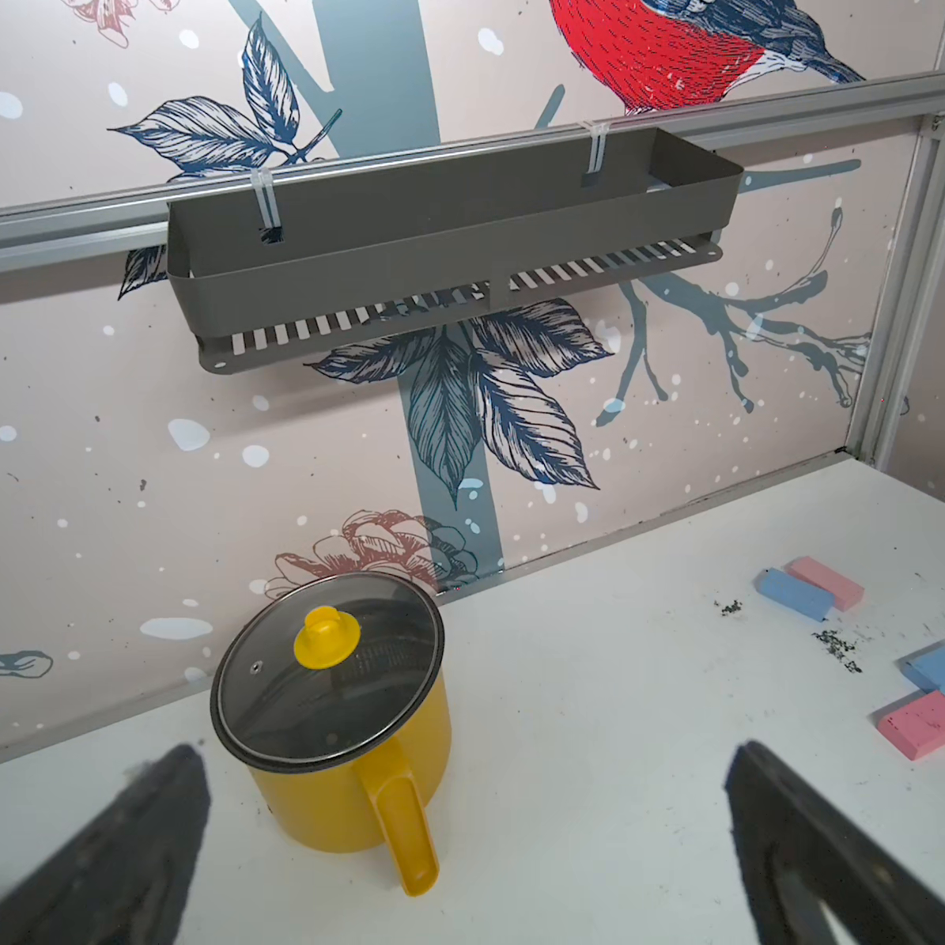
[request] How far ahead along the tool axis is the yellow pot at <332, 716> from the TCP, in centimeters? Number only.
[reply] 18
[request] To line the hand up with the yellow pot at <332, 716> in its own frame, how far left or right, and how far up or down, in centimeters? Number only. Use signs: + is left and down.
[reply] 9, 21
